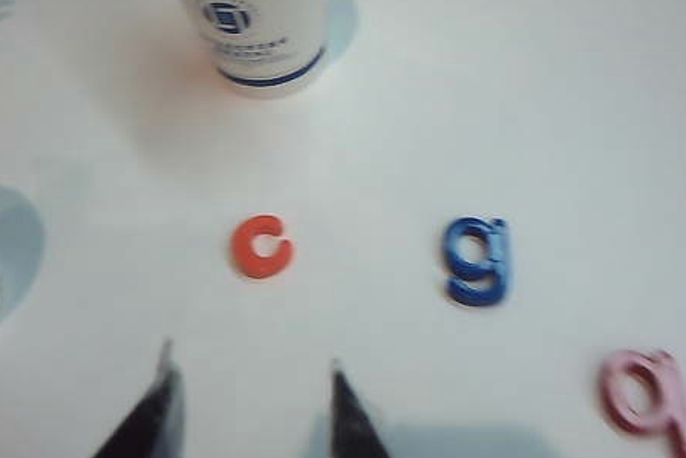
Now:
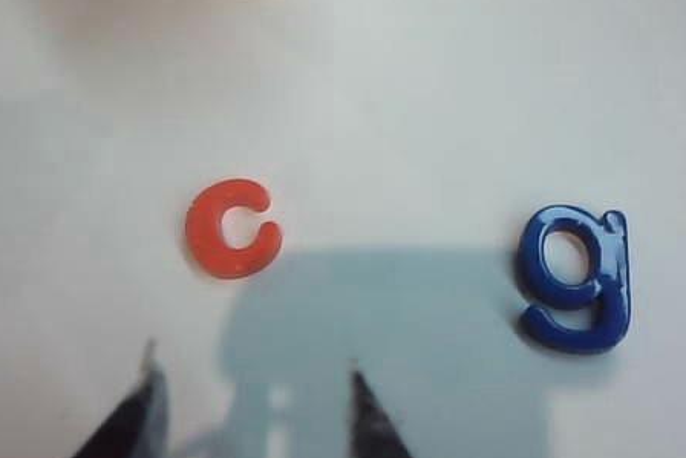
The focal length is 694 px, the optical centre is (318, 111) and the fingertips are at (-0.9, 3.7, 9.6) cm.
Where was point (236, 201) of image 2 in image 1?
[262, 230]
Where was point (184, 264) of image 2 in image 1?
[230, 272]
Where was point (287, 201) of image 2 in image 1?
[295, 227]
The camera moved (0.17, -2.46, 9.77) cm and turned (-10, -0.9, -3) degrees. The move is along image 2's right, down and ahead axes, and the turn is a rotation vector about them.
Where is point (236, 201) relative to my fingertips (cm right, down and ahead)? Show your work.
Same point in image 1: (262, 230)
Lens distortion: small
Without the rotation = (262, 230) rotated by (10, 0.9, 3) degrees = (271, 105)
Parallax in y = 105 - 201 = -96 px
Pixels from centre = 105 - 111 = -6 px
Depth = (focal length * move down - pixels from centre * move ahead) / parallax = (694 * (-2.46) - (-6) * 9.77) / (-96) = (-1707.24 - (-58.62)) / (-96) = -1648.62 / (-96) = 17.2 cm
Right of the camera = (x - centre x) * depth / focal length = (236 - 318) * 17.2 / 694 = -2.0 cm
Down from the camera = (y - centre y) * depth / focal length = (201 - 111) * 17.2 / 694 = 2.2 cm
From the fingertips = (right, down, depth) - fingertips = (-2.0, 2.2, 17.2) - (-0.9, 3.7, 9.6) = (-1.1, -1.5, 7.6) cm
Between the fingers? no
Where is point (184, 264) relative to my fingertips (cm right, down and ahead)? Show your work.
Same point in image 1: (230, 272)
Lens distortion: small
Without the rotation = (230, 272) rotated by (10, 0.9, 3) degrees = (238, 144)
Parallax in y = 144 - 264 = -120 px
Pixels from centre = 144 - 111 = 33 px
Depth = (focal length * move down - pixels from centre * move ahead) / parallax = (694 * (-2.46) - 33 * 9.77) / (-120) = (-1707.24 - 322.41) / (-120) = -2029.65 / (-120) = 16.9 cm
Right of the camera = (x - centre x) * depth / focal length = (184 - 318) * 16.9 / 694 = -3.3 cm
Down from the camera = (y - centre y) * depth / focal length = (264 - 111) * 16.9 / 694 = 3.7 cm
From the fingertips = (right, down, depth) - fingertips = (-3.3, 3.7, 16.9) - (-0.9, 3.7, 9.6) = (-2.4, 0.0, 7.3) cm
Between the fingers? no
